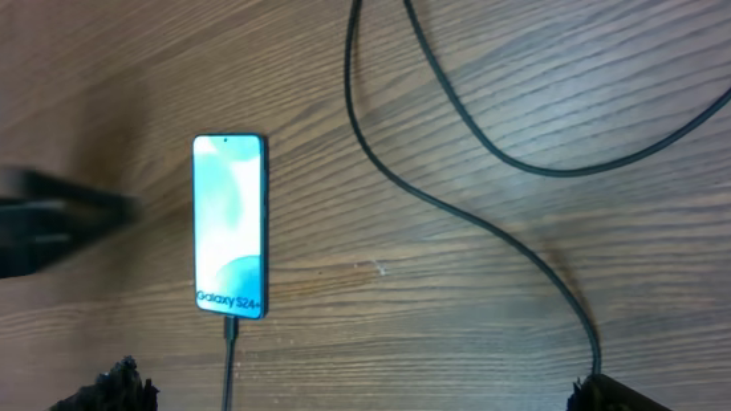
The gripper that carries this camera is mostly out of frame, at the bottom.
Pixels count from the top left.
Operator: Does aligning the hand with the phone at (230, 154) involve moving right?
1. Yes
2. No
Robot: 2
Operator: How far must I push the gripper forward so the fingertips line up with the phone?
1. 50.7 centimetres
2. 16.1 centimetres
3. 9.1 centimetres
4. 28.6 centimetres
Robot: 4
